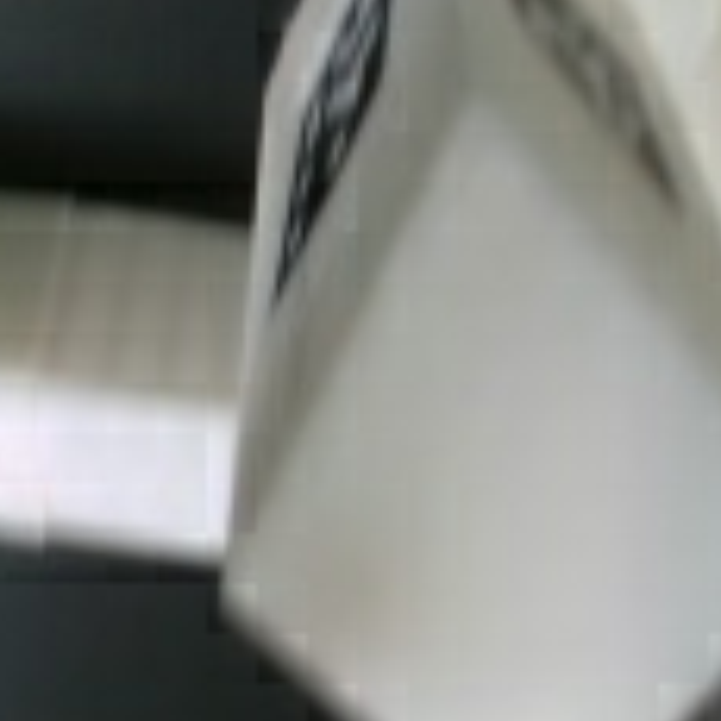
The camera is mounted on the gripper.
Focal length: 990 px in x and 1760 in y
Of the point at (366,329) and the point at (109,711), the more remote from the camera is the point at (109,711).
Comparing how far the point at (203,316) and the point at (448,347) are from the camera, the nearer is the point at (448,347).
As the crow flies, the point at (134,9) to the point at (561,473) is 12.9 cm.
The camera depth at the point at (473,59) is 6.5 cm.
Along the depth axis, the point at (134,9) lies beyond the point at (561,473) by 11.0 cm.
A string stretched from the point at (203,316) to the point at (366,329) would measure 12.0 cm.
